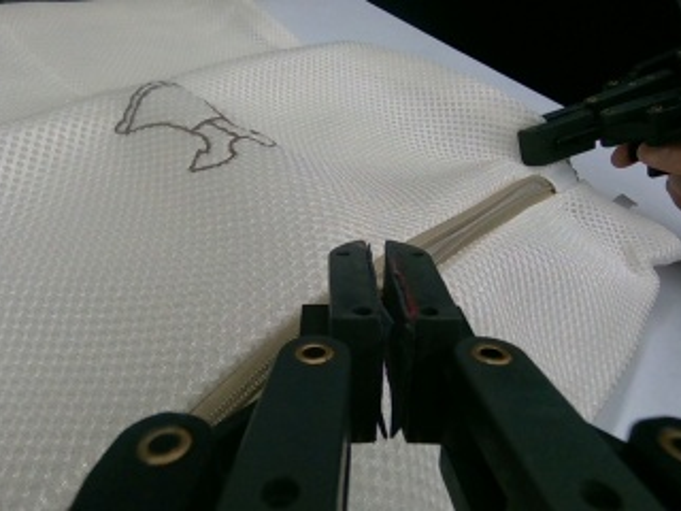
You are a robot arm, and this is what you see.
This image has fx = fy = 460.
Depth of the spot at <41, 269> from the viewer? About 18.9 centimeters.
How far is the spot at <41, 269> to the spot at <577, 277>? About 23.9 centimeters.
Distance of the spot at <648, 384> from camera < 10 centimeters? No.
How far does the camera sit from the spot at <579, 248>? About 23.6 centimeters.
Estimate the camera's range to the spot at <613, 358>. About 20.6 centimeters.
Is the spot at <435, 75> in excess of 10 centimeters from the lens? Yes.
